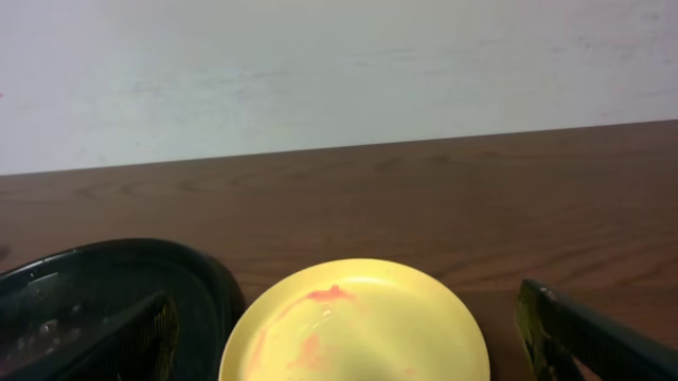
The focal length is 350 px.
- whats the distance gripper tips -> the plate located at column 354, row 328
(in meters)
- 0.205 m
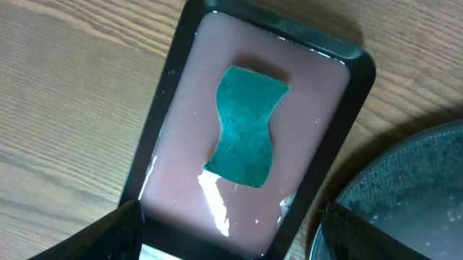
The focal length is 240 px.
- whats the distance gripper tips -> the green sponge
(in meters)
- 0.148 m
